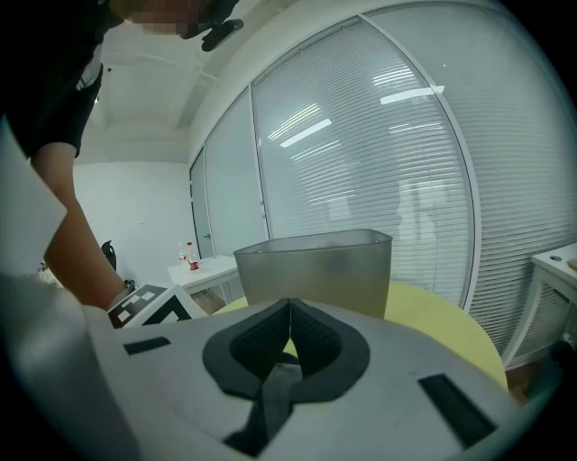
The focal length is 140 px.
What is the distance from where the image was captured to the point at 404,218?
46.2cm

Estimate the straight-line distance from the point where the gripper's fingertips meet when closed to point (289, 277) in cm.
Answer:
14.6

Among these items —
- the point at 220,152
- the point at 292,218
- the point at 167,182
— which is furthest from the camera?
the point at 167,182

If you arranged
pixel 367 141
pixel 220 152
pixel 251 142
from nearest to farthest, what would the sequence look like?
pixel 367 141, pixel 251 142, pixel 220 152

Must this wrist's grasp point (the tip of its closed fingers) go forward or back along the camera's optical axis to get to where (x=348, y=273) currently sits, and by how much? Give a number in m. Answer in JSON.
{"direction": "forward", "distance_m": 0.107}

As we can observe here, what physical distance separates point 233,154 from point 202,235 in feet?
4.745

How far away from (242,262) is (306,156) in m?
0.665

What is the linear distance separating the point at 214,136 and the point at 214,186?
679 millimetres

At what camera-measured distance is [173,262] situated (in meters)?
1.911

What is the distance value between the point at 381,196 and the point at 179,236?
2.818m

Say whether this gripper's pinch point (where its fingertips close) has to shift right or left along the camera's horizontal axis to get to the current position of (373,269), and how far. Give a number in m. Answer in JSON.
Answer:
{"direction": "right", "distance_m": 0.150}

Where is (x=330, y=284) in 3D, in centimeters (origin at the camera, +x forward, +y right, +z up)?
(22.5, 7.2, -9.6)

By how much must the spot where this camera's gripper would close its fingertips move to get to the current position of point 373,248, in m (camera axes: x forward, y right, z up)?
(0.093, 0.143, 0.021)

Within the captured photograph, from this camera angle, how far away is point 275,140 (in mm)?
809

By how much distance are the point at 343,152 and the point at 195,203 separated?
2.414 meters

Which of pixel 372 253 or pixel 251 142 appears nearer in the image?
pixel 372 253

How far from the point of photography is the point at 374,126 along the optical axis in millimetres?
464

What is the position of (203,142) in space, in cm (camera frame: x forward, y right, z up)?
(159.1, -126.1, 127.2)

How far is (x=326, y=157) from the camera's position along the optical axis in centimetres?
63.0

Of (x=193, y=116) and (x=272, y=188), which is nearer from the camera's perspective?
(x=272, y=188)

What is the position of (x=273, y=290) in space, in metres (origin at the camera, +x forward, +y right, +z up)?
(0.264, -0.033, -0.125)

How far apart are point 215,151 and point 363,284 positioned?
181.9 cm

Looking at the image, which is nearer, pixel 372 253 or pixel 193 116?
pixel 372 253

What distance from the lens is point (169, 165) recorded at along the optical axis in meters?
1.913

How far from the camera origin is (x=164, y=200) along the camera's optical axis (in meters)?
1.874

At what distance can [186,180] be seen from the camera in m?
2.163

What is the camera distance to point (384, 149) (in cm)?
46.5
